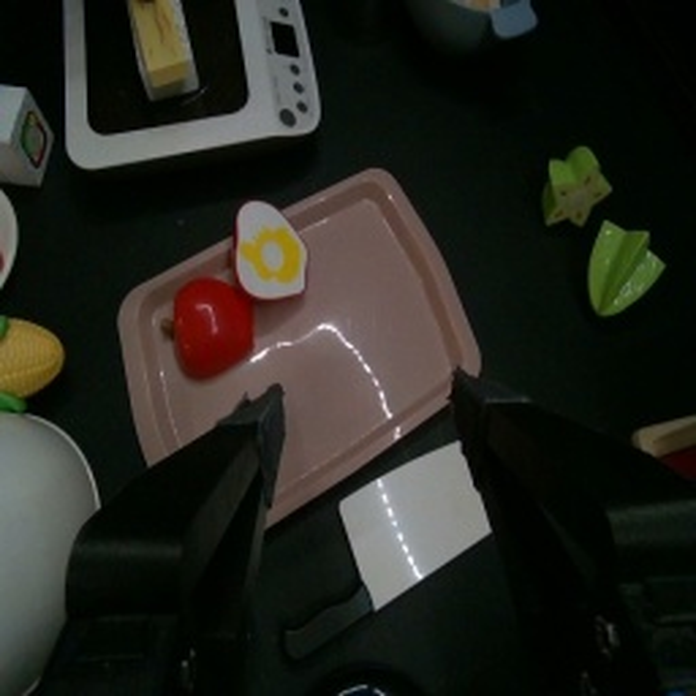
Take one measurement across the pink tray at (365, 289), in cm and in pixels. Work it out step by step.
True span ≈ 23.4 cm
Edges: (139, 438), (449, 275)
Span in pixels = √((449 − 139)² + (438 − 275)²) = 350 px
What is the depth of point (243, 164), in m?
0.35
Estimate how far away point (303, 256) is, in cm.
31.4
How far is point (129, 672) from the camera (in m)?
0.06
